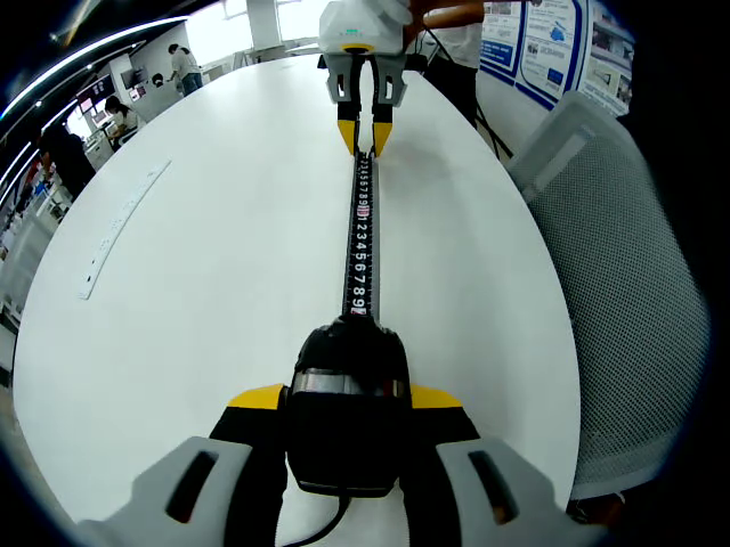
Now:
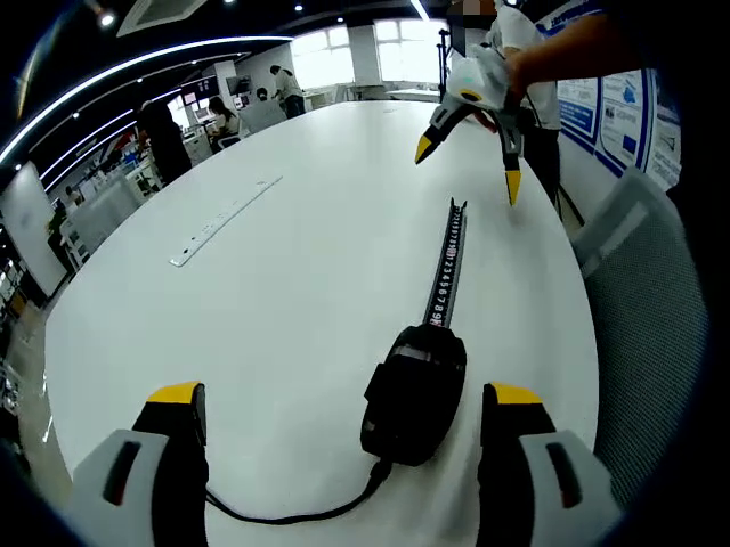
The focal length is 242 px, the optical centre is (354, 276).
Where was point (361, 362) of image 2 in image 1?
[284, 369]
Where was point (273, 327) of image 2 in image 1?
[182, 348]
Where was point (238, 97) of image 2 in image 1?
[135, 89]
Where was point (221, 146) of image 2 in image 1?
[121, 144]
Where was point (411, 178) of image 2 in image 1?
[310, 130]
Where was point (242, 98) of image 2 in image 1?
[138, 89]
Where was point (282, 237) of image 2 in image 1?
[173, 233]
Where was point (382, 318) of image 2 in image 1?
[296, 307]
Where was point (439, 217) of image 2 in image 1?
[347, 167]
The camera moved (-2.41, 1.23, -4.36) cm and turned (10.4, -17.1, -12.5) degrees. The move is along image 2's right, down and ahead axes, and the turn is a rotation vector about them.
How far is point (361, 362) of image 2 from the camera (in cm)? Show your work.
In image 1: (284, 369)
Lens distortion: too large to triangulate
Estimated depth: about 19.2 cm
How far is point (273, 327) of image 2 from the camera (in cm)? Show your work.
In image 1: (182, 348)
Lens distortion: too large to triangulate
Estimated depth: about 22.3 cm
